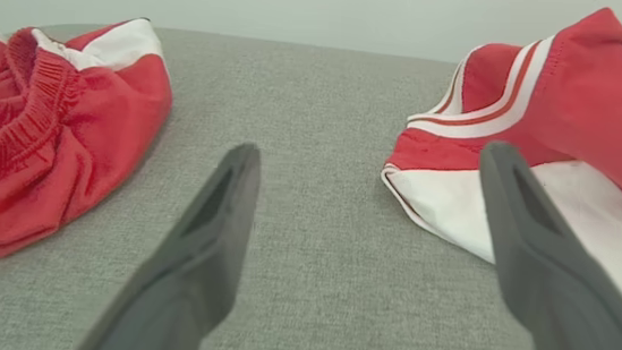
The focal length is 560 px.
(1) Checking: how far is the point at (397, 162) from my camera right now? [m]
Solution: 0.28 m
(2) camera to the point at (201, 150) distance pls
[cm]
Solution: 31 cm
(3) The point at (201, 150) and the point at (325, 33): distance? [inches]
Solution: 14 in
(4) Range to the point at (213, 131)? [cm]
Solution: 32 cm
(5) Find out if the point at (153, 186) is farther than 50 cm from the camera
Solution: no
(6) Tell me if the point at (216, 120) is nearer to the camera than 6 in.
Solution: no
